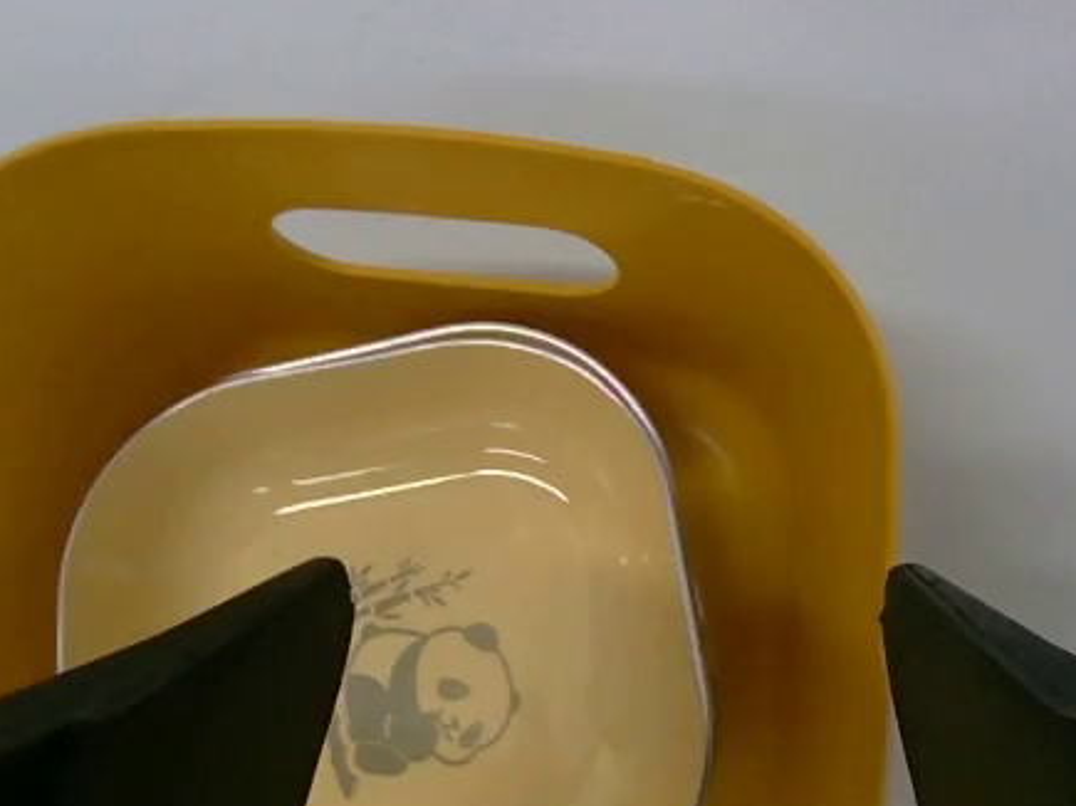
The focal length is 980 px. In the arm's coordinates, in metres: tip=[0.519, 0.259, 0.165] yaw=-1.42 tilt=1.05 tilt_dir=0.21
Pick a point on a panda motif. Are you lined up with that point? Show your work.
Panda motif: at (426, 695)
Going straight down, the gripper lands at: (660, 601)
Gap right in the picture ≈ -0.060 m
Gap up in the picture ≈ -0.023 m
Picture right, in the arm's axes = (cos(yaw), sin(yaw)) = (cos(-1.42), sin(-1.42)) = (0.150, -0.989)
Picture up, in the arm's axes = (-sin(yaw), cos(yaw)) = (0.989, 0.150)
Move = gap right × picture right + gap up × picture up = -0.060 × (0.150, -0.989) + (-0.023) × (0.989, 0.150) = (-0.032, 0.056) m
Target = tip + move = (0.519, 0.259) + (-0.032, 0.056) = (0.487, 0.315) m
Distance to move = √((-0.032)² + 0.056²) = 0.064 m
Lined up (within 0.02 m)? 0.064 ≥ 0.02, so no
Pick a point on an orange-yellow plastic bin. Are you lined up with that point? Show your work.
Orange-yellow plastic bin: at (110, 270)
Going straight down, the gripper lands at: (660, 601)
Gap right in the picture ≈ -0.125 m
Gap up in the picture ≈ 0.075 m
Picture right, in the arm's axes = (cos(yaw), sin(yaw)) = (cos(-1.42), sin(-1.42)) = (0.150, -0.989)
Picture up, in the arm's axes = (-sin(yaw), cos(yaw)) = (0.989, 0.150)
Move = gap right × picture right + gap up × picture up = -0.125 × (0.150, -0.989) + 0.075 × (0.989, 0.150) = (0.055, 0.135) m
Target = tip + move = (0.519, 0.259) + (0.055, 0.135) = (0.574, 0.394) m
Distance to move = √(0.055² + 0.135²) = 0.146 m
Lined up (within 0.02 m)? 0.146 ≥ 0.02, so no
